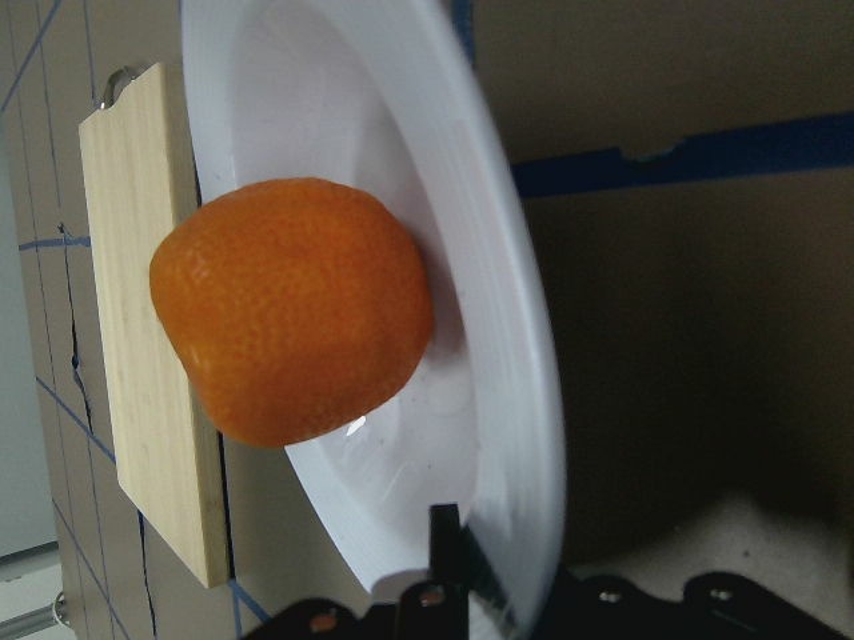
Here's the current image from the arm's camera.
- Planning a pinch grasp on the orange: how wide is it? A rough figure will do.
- 69 mm.
